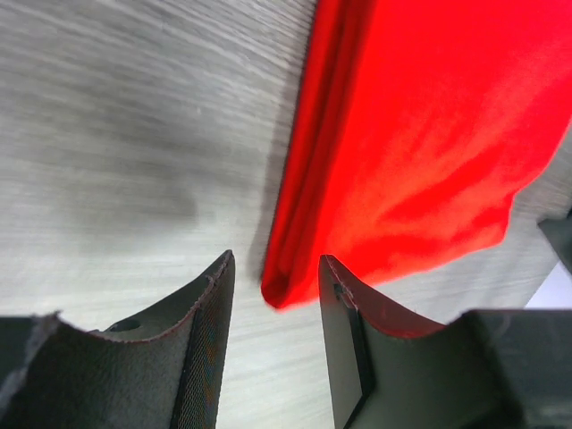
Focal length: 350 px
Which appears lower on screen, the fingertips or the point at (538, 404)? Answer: the point at (538, 404)
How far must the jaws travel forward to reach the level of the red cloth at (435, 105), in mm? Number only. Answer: 74
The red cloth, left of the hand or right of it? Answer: right
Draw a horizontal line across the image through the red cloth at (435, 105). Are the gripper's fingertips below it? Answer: yes
